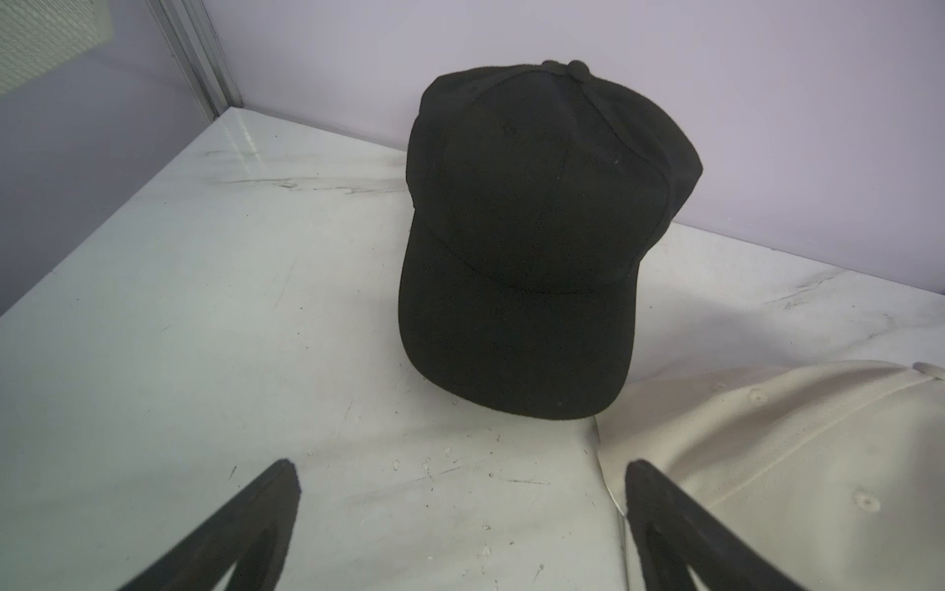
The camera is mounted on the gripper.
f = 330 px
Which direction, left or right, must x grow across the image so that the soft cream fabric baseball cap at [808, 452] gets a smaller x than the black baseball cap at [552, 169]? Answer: Left
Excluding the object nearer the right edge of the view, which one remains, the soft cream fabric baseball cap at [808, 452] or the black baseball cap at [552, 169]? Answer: The black baseball cap
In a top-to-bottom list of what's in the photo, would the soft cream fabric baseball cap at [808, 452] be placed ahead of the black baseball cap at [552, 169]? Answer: No
